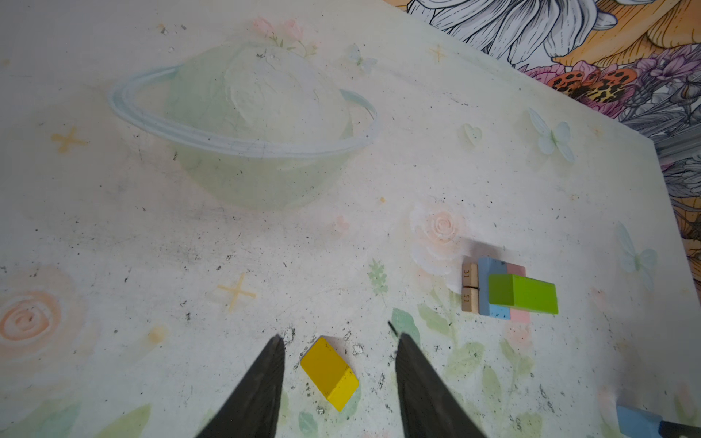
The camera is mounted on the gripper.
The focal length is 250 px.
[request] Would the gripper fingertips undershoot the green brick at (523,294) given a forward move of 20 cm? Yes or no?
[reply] No.
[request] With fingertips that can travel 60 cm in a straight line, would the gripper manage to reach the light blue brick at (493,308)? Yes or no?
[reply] Yes.
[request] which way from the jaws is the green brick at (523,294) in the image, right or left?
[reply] right
